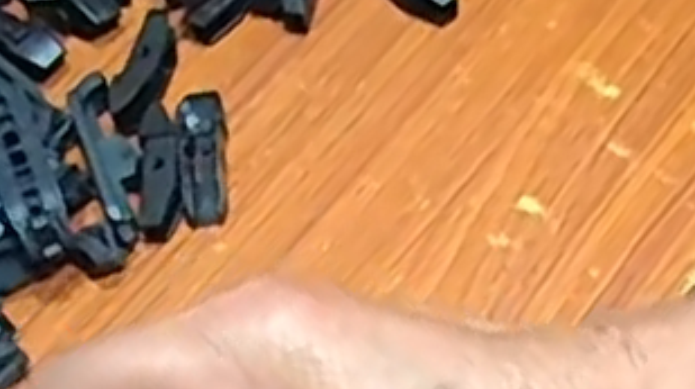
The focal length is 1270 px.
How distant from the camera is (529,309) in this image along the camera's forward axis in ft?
1.345

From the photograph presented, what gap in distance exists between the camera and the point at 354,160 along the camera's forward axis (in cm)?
45.7

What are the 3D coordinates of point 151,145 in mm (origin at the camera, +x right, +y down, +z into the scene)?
(-70, -17, 459)

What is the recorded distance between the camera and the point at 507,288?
1.365 ft

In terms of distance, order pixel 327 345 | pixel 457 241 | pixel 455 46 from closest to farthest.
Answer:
pixel 327 345
pixel 457 241
pixel 455 46

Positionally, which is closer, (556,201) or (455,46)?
(556,201)

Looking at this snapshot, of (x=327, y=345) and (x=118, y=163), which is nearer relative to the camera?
(x=327, y=345)

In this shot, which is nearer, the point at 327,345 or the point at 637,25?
the point at 327,345

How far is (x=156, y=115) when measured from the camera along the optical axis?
0.466m

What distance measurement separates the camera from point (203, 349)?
0.813 ft

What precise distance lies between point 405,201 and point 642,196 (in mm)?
82

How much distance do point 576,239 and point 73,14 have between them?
0.215 metres

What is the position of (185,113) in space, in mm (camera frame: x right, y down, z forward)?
(-58, -29, 466)

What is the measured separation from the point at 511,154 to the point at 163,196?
0.403 feet

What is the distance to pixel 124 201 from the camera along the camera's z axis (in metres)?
0.449

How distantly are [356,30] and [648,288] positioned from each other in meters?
0.157

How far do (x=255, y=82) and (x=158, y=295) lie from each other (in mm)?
94

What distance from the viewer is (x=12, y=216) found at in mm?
424

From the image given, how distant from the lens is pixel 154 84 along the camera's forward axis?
0.479 metres

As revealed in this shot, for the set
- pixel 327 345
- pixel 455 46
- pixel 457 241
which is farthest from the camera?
pixel 455 46

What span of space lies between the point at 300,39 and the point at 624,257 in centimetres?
15.5

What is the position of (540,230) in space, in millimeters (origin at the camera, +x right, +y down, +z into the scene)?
(65, 12, 427)

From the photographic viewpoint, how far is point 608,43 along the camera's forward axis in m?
0.467
